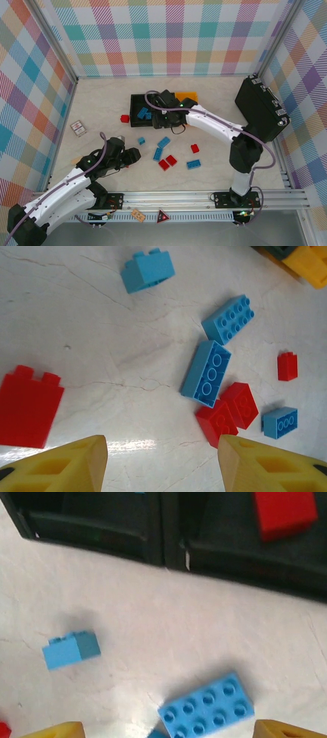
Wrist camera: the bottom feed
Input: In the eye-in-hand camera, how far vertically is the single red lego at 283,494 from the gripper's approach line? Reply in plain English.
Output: In gripper coordinates, the vertical delta from the gripper's pointing axis to the single red lego at 283,494 is 64 millimeters up.
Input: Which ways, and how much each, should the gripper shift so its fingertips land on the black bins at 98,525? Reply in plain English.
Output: The gripper-frame move from the fingertips to the black bins at 98,525 is 45 millimeters to the left, 44 millimeters up and 141 millimeters forward.
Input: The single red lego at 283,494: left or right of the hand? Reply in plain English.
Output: With the gripper as reference, the single red lego at 283,494 sits to the right.
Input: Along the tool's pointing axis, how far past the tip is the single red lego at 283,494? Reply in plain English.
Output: To be level with the single red lego at 283,494, the gripper must still advance 126 millimeters.
